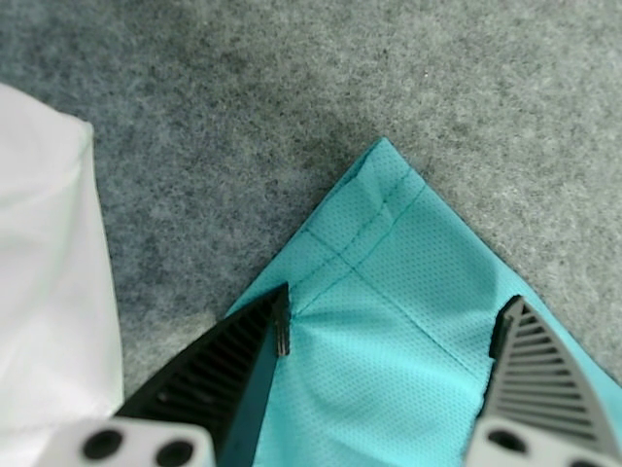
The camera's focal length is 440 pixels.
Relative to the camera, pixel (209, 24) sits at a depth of 13 cm.
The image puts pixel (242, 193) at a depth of 14 cm.
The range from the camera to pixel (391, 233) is 15 cm.
